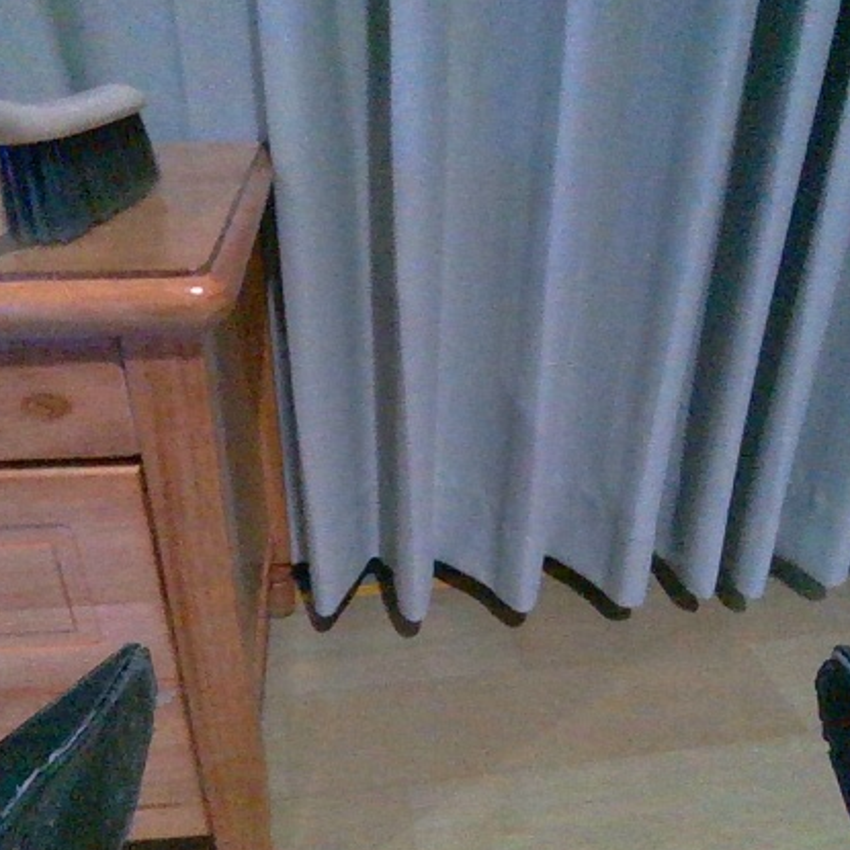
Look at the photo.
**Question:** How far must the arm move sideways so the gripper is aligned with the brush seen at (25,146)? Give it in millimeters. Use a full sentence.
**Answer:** Laterally, the brush seen at (25,146) lies away from the gripper tips by 211 millimeters left.

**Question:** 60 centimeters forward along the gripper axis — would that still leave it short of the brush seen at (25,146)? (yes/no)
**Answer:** No

